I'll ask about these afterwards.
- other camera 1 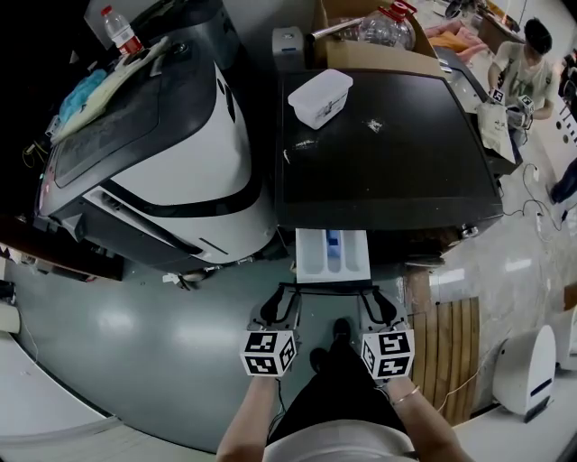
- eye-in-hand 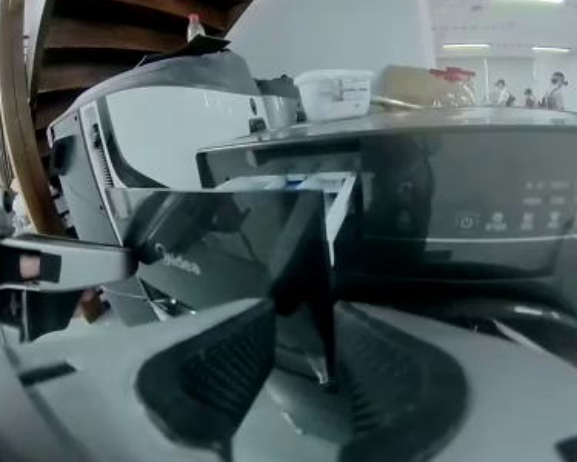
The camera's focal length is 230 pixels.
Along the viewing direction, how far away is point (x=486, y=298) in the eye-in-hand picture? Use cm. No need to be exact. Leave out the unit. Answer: 17
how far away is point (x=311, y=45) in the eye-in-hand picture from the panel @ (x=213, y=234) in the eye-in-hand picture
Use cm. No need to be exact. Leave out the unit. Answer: 167
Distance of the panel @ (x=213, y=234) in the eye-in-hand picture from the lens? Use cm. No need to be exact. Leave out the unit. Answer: 12
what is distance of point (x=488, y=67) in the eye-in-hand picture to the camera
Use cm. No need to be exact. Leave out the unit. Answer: 279
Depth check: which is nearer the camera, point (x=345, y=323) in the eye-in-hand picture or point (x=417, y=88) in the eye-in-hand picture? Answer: point (x=345, y=323) in the eye-in-hand picture
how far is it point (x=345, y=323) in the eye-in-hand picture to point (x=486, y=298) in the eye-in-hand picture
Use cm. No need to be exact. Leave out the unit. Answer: 17
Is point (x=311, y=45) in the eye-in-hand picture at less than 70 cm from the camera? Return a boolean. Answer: False
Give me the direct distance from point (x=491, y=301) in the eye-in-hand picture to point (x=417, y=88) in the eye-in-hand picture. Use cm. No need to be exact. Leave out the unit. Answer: 135
